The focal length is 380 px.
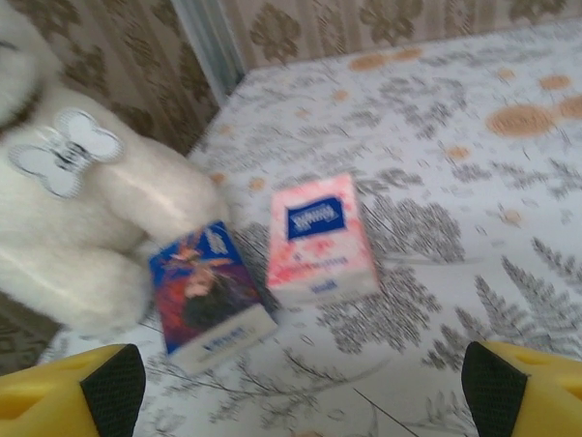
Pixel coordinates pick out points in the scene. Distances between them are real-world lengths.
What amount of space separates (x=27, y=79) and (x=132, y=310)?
13.2 cm

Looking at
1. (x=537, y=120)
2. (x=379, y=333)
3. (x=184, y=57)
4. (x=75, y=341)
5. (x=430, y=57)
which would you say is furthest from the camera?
(x=184, y=57)

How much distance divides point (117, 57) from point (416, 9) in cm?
31.6

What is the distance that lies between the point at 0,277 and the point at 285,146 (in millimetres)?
215

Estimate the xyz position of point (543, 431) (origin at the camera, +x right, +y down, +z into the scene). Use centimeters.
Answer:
(4.4, 3.7, 6.4)

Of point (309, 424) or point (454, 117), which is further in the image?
point (454, 117)

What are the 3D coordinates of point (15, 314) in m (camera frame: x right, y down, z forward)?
(-0.207, 0.072, 0.282)

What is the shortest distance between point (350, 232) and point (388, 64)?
0.835 ft

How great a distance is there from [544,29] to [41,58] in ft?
1.31

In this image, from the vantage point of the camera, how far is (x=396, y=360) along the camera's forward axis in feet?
0.55

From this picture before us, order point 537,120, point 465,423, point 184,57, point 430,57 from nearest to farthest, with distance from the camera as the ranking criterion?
point 465,423 < point 537,120 < point 430,57 < point 184,57

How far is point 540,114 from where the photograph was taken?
0.26m

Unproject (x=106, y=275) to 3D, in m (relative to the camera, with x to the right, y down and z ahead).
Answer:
(-0.107, 0.033, 0.219)

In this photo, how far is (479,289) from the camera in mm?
181

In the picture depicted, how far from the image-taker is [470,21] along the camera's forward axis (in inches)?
15.75

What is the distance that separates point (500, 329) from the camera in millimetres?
166

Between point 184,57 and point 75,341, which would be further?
point 184,57

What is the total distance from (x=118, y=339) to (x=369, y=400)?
0.15 metres

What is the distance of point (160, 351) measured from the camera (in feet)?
0.69

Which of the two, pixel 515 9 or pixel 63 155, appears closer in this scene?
pixel 63 155

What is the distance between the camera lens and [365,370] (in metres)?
0.17

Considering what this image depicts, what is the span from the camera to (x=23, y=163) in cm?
18.5

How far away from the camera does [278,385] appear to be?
0.579 feet
